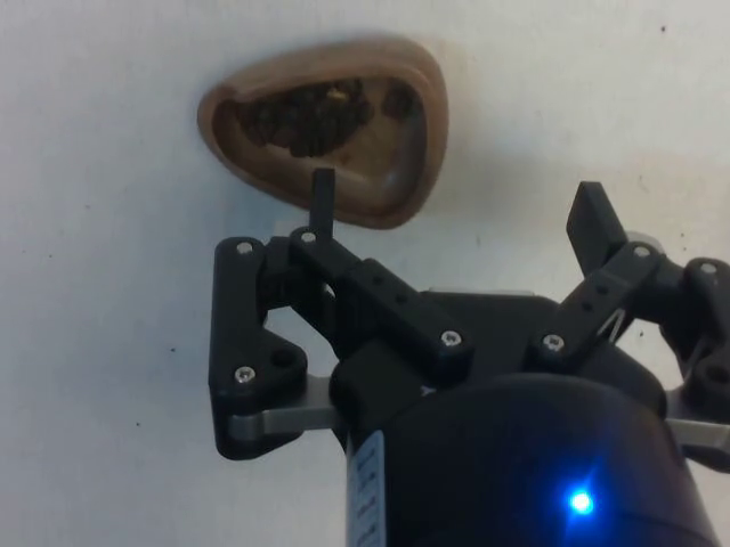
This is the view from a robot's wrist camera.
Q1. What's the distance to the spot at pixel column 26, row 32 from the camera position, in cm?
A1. It's about 27.6 cm away.

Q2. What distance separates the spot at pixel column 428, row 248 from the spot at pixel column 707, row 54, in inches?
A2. roughly 5.4 in

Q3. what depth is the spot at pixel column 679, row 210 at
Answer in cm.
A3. Its depth is about 30.1 cm.

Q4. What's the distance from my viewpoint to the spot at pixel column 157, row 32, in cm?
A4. 27.3 cm.

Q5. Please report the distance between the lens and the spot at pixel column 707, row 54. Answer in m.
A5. That's 0.260 m.

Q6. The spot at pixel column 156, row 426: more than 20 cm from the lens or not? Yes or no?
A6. Yes.

